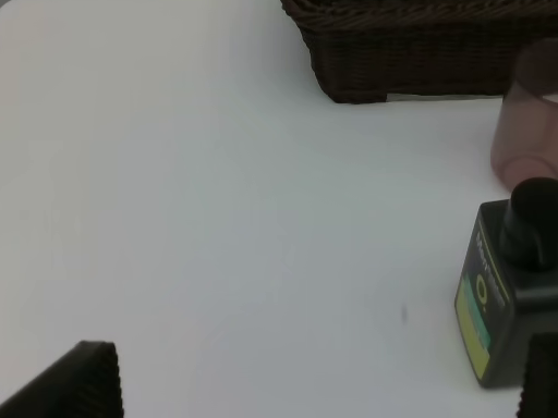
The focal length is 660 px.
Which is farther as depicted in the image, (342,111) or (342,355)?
(342,111)

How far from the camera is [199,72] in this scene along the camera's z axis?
1.896ft

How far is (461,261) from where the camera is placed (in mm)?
442

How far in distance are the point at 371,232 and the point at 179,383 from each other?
16.3 cm

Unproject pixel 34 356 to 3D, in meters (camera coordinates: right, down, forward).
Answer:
(-0.148, 0.089, 0.413)

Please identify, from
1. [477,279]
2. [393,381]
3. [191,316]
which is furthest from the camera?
[191,316]

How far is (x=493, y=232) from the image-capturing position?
337mm

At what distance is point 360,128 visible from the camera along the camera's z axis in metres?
0.526

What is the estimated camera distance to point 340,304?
0.426 meters

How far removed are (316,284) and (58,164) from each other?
0.225 meters

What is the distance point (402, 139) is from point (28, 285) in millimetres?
290

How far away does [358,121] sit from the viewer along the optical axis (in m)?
0.531

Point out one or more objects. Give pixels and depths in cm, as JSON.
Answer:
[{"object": "dark pump bottle", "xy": [520, 295], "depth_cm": 31.1}, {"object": "pink cup", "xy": [555, 111], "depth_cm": 40.2}, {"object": "dark brown basket", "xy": [462, 29], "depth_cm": 47.0}]

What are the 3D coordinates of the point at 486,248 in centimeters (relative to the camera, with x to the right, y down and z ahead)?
(10.7, 2.0, 34.1)

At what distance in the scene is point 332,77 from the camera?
1.696ft

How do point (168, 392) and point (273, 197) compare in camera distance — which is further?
point (273, 197)

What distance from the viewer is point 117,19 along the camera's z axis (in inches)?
24.85

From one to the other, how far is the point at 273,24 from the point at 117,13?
151 millimetres
